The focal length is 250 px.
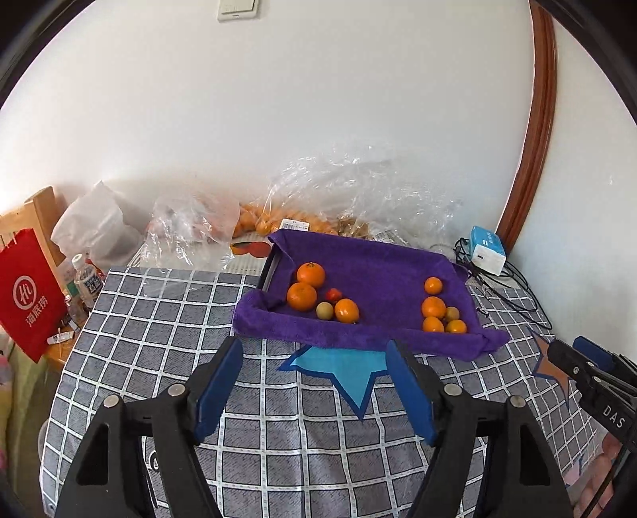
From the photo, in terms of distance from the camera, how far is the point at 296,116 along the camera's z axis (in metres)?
0.43

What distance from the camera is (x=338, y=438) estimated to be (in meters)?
0.21

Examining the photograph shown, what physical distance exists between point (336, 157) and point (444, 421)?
0.44 meters

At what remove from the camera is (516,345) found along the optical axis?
31.1cm

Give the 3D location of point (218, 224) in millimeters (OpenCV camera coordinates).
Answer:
(-170, -92, 400)

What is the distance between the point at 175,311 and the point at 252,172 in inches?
13.58

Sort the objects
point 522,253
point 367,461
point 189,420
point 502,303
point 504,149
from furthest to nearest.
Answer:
1. point 522,253
2. point 504,149
3. point 502,303
4. point 367,461
5. point 189,420

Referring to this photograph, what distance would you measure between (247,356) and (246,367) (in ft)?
0.05

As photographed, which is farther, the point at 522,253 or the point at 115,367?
the point at 522,253

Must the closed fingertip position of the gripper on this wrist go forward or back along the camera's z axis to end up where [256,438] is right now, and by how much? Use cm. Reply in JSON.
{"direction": "forward", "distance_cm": 6.7}

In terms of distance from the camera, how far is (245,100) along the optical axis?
0.40 meters

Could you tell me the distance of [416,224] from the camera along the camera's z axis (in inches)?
20.09

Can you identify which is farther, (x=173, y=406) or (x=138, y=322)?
(x=138, y=322)

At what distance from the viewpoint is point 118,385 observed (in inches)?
7.72

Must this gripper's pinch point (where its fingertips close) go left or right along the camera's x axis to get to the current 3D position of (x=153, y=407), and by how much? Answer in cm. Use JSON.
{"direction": "left", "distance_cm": 5.4}

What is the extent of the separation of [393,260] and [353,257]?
0.08m

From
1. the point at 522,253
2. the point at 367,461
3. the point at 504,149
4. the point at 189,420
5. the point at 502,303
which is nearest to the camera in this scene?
the point at 189,420

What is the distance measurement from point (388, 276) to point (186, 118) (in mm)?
543

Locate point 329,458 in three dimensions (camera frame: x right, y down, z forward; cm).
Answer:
(1.3, 17.2, 18.5)

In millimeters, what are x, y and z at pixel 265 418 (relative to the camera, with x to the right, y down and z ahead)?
(-51, 144, 216)

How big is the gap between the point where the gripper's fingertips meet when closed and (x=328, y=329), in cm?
15.7

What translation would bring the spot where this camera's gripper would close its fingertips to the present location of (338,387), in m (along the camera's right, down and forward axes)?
(0.027, 0.090, 0.128)

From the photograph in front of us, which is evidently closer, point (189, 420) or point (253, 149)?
point (189, 420)

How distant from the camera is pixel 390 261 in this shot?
17.49 inches

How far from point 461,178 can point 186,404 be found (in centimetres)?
68.3

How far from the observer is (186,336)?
279 mm

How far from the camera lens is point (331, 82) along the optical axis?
38.7cm
